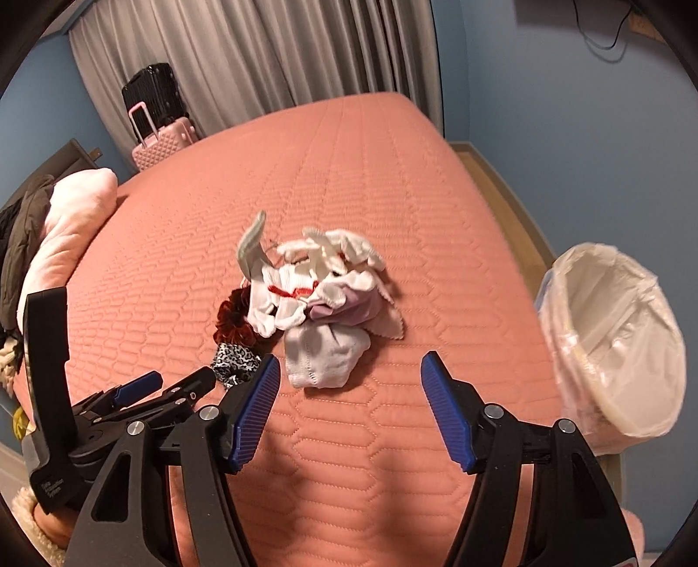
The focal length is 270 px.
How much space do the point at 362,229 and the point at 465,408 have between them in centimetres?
29.3

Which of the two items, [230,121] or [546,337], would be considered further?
[230,121]

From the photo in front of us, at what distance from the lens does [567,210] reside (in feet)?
2.133

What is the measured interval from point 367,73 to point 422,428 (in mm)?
1615

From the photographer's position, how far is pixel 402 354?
0.757 feet

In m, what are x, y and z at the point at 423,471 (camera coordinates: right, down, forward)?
(0.058, 0.137, 0.167)

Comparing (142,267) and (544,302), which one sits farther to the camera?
(142,267)

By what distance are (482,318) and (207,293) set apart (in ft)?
1.095

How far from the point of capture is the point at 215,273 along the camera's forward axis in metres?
0.350

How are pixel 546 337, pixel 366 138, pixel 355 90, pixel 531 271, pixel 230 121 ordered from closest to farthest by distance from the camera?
pixel 546 337 → pixel 366 138 → pixel 531 271 → pixel 355 90 → pixel 230 121

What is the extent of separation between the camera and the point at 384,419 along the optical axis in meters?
0.198

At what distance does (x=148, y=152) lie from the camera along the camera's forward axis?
1.213 metres

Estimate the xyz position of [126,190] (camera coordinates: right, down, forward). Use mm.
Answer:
(-1186, -538, 1002)

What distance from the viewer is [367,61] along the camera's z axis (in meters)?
1.067

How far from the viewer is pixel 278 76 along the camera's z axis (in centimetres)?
116.2

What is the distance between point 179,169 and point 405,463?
1.115m

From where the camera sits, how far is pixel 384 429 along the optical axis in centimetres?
19.4
